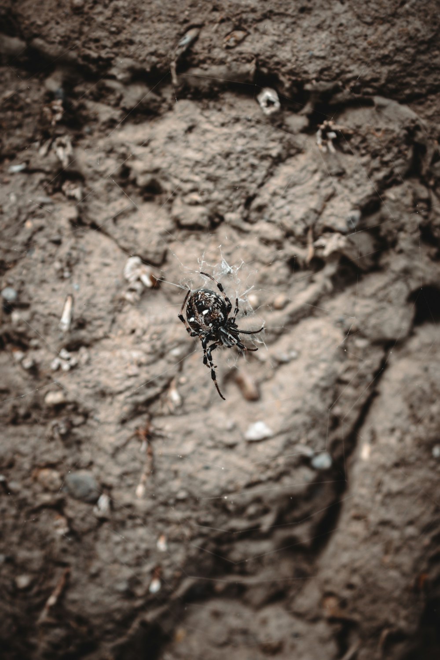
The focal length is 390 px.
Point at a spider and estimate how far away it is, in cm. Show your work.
Pixel: (212, 323)
Edge pixels: (200, 273), (224, 399)
Size in pixels = √((224 - 200)² + (399 - 273)²) = 128 px
Actual size ≈ 3.7 cm
Depth = focal length · actual size / size in pixels = 390 · 3.7 / 128 = 11.3 cm
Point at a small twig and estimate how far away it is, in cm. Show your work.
Pixel: (55, 595)
Edge pixels: (39, 623), (69, 567)
Size in pixels = √((69 - 39)² + (623 - 567)²) = 64 px
Actual size ≈ 1.8 cm
Depth = focal length · actual size / size in pixels = 390 · 1.8 / 64 = 11.0 cm
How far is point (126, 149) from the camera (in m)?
0.11
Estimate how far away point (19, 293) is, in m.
0.11
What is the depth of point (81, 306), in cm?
11.3
